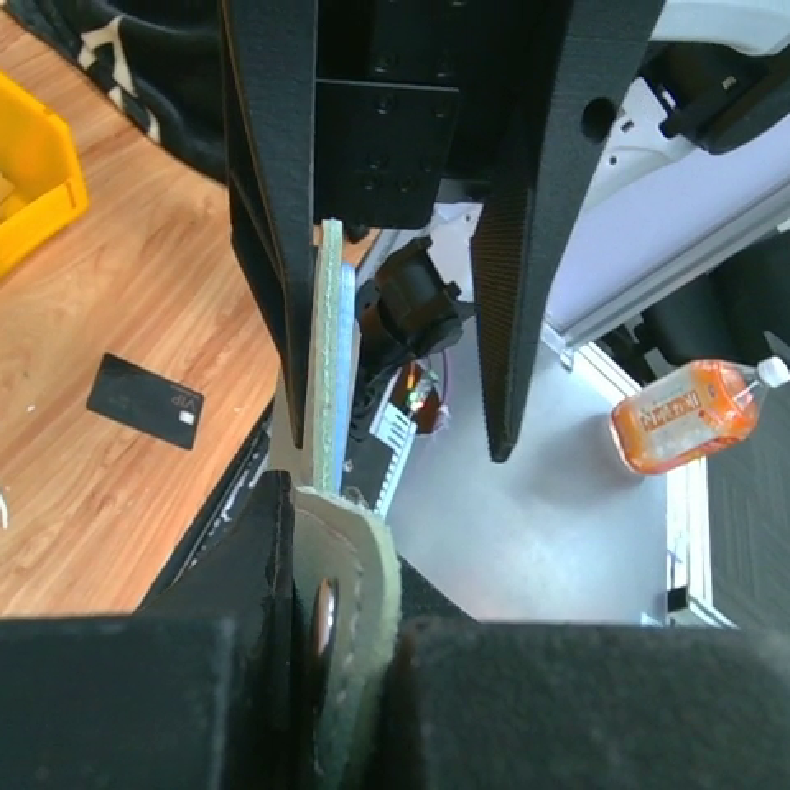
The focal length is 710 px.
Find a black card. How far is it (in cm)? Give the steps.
Position in the image: (152, 404)
Edge pixels: (95, 380), (197, 422)
Span in the image = sqrt((197 - 95)^2 + (422 - 380)^2) = 110 px
Actual span: about 8.3 cm
Distance = focal length * actual span / span in the image = 710 * 8.3 / 110 = 53.6 cm
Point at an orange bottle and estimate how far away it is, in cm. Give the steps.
Position in the image: (695, 412)
Edge pixels: (685, 366), (719, 450)
Span in the image = sqrt((719 - 685)^2 + (450 - 366)^2) = 91 px
Actual span: about 10.5 cm
Distance = focal length * actual span / span in the image = 710 * 10.5 / 91 = 81.9 cm
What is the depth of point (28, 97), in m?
0.508
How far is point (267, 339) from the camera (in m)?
0.643
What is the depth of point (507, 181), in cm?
17.5
